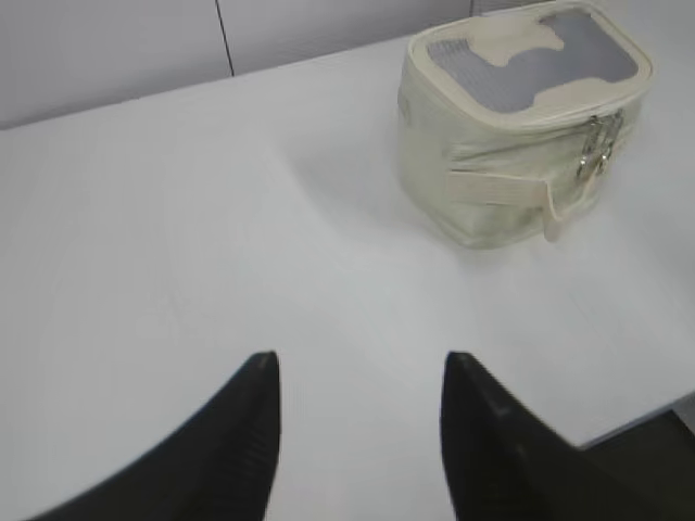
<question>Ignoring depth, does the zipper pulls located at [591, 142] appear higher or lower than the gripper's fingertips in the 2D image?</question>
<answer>higher</answer>
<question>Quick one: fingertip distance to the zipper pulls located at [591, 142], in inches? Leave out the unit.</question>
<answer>13.7</answer>
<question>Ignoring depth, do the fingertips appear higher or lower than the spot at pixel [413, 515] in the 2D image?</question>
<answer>higher</answer>
